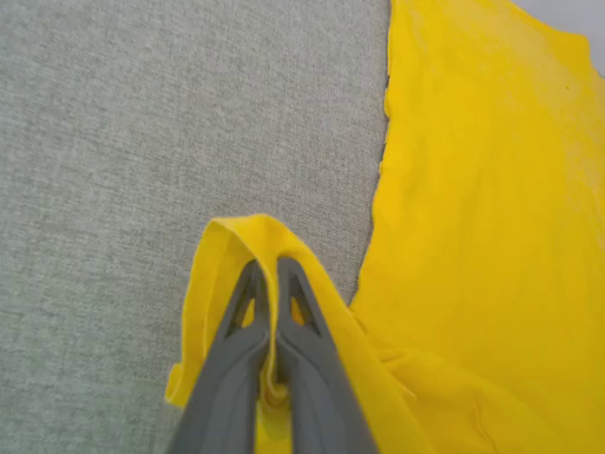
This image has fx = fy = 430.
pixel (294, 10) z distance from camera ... 0.191 meters
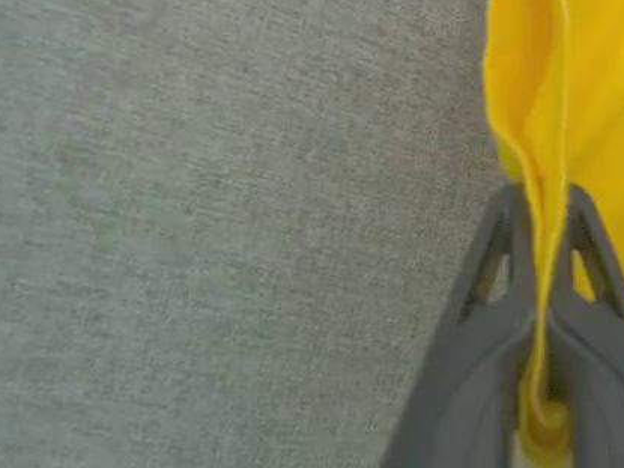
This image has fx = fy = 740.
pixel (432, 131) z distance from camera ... 0.180 meters
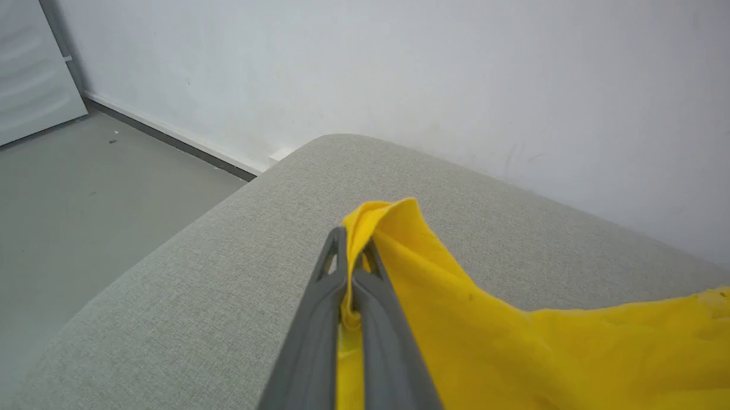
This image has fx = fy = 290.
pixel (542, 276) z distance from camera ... 0.284 meters
